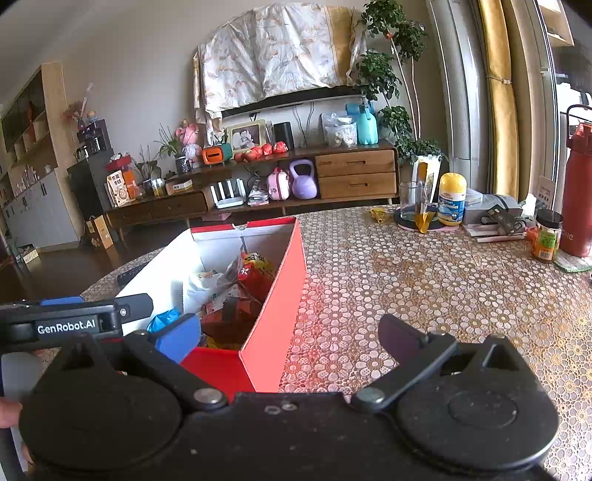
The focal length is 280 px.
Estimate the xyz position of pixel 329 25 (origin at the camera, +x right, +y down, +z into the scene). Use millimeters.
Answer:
(241, -1469, 1324)

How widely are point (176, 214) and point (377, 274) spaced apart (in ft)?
6.275

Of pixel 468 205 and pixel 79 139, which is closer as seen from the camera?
pixel 468 205

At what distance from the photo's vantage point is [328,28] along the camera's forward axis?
1339 mm

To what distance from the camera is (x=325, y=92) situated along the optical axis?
1599 millimetres

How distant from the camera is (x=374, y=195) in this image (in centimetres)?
165.0

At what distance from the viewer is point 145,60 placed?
165.7cm

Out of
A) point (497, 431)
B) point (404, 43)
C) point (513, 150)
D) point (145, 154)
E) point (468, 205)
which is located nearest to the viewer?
point (497, 431)

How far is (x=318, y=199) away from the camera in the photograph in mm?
1746

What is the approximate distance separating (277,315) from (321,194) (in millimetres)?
1516

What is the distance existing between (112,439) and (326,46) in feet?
6.417

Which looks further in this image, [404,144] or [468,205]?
[404,144]

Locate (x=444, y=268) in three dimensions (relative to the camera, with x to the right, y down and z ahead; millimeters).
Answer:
(255, 26, 411)

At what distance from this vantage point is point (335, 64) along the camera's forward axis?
147.1cm

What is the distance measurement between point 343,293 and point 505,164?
1462 mm

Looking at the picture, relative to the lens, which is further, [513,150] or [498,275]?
[513,150]

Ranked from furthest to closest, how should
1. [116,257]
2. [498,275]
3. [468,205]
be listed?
[116,257] > [468,205] > [498,275]

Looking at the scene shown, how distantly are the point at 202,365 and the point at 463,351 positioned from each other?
208mm

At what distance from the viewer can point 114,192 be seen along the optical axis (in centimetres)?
204.7

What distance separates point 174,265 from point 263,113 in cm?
174.6

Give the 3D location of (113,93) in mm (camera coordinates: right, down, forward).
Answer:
(-1646, -1466, 1828)

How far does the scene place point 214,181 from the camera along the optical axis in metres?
1.942

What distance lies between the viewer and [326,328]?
1.155 ft
